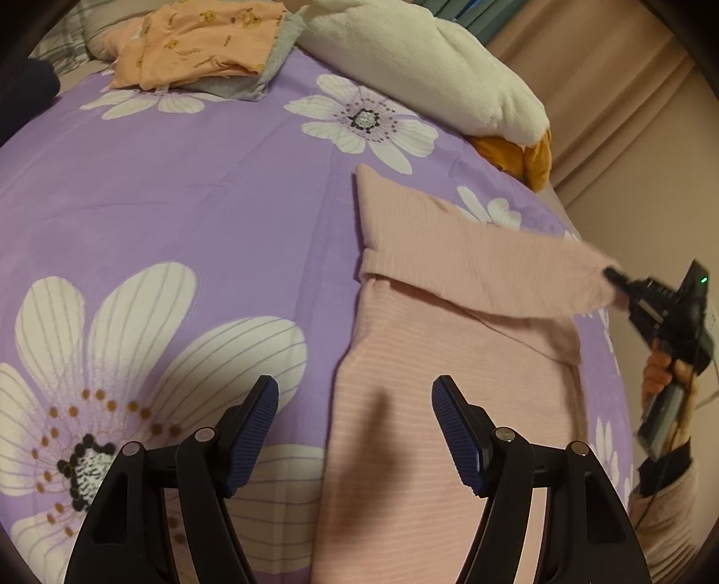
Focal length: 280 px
<question>Locate a bed with one point.</question>
<answer>(179, 202)</answer>
<question>distance from the surface at (252, 150) to the surface at (253, 247)? Report lengths in mm. Leave out the unit.</question>
<answer>136</answer>
<question>Is it more than 600 millimeters from the camera to the lifted pink garment near (464, 262)?</question>
<answer>No.</answer>
